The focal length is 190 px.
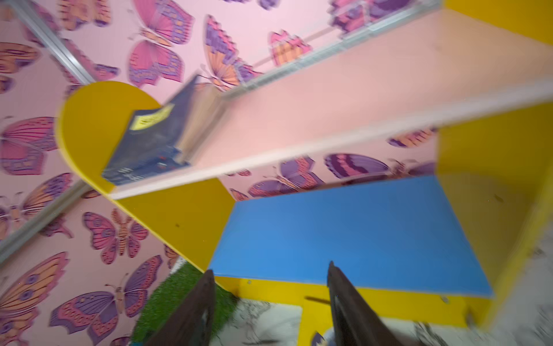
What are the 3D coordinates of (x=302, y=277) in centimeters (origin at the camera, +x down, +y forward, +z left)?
(18.3, 34.9, -5.6)

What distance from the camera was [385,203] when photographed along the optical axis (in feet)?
1.235

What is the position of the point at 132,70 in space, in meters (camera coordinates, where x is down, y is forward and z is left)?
(-0.273, 0.578, 0.414)

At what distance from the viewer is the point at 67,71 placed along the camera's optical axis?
59.2 centimetres

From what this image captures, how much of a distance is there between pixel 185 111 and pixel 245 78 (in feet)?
0.875

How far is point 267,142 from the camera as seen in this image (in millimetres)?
192

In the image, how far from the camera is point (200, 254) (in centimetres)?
44.8

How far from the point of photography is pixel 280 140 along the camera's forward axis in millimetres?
183

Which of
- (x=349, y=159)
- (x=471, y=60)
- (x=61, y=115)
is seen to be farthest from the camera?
(x=349, y=159)

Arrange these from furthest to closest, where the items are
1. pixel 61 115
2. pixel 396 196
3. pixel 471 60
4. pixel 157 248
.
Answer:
pixel 157 248
pixel 396 196
pixel 61 115
pixel 471 60

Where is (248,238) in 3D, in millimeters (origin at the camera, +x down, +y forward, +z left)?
(156, 466, 55)

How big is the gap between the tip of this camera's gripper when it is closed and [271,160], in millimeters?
101

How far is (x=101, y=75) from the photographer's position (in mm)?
621

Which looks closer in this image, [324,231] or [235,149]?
[235,149]

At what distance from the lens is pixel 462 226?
0.974 feet

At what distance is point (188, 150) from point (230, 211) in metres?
0.354

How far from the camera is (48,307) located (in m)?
0.505

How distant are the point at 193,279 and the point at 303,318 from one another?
1.197ft

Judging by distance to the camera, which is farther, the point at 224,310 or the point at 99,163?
the point at 224,310

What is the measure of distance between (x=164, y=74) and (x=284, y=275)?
57.9 centimetres

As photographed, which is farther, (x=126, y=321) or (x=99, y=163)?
(x=126, y=321)

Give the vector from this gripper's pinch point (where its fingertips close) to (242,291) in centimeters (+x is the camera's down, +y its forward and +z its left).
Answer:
(26.2, 43.4, 7.9)

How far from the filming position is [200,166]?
0.728 feet

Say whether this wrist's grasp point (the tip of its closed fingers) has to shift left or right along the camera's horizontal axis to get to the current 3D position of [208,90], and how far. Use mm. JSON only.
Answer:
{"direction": "left", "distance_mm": 89}

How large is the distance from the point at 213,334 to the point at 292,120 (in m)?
0.549

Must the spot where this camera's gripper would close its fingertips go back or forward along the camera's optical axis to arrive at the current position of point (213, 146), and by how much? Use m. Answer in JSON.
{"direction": "forward", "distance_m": 0.148}

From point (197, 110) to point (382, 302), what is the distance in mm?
465
